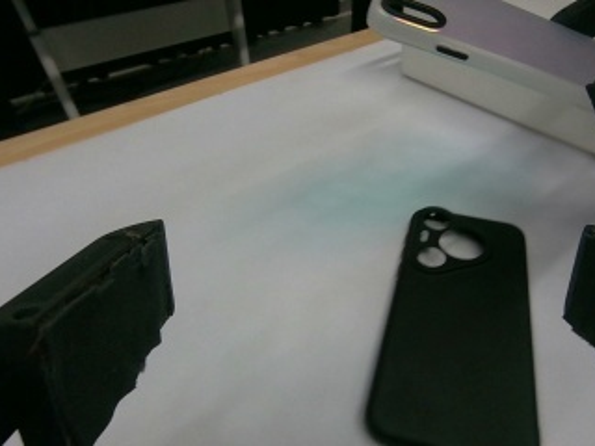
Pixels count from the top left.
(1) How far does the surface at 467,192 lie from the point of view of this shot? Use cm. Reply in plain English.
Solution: The surface at 467,192 appears at a camera distance of 31.1 centimetres.
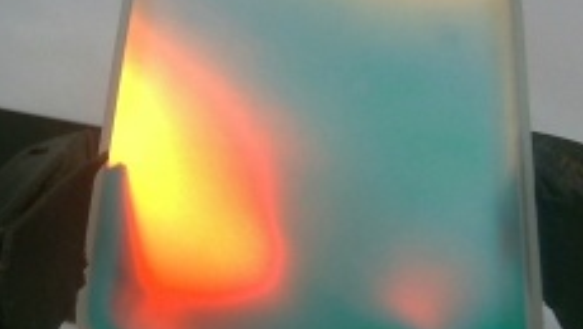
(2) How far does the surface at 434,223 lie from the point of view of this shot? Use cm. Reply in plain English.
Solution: The surface at 434,223 appears at a camera distance of 8.1 centimetres.
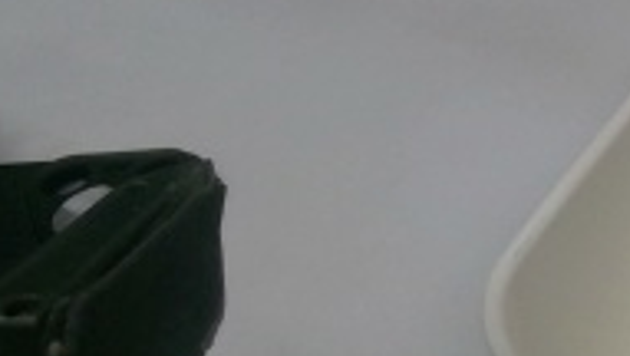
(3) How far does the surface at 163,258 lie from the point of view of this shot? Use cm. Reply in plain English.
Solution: The surface at 163,258 appears at a camera distance of 8.3 centimetres.
